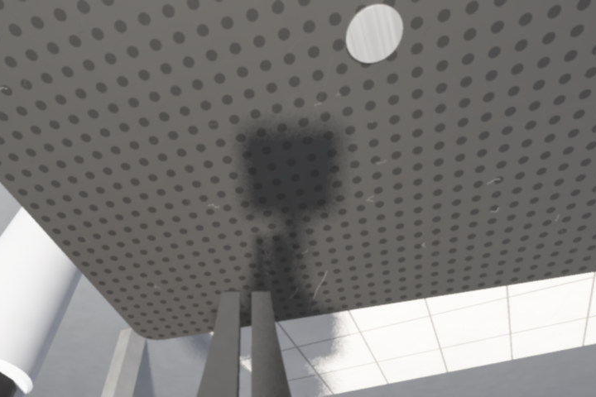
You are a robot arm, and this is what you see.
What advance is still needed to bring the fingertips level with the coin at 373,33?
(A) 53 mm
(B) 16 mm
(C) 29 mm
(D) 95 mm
(D) 95 mm
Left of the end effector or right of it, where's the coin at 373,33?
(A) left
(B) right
(B) right
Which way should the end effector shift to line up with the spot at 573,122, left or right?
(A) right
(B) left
(A) right
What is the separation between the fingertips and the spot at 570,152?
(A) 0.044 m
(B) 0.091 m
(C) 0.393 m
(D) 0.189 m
(D) 0.189 m
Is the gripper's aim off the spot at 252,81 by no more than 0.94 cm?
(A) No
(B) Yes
(A) No
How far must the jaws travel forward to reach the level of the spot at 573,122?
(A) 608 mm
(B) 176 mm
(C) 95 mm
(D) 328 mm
(C) 95 mm
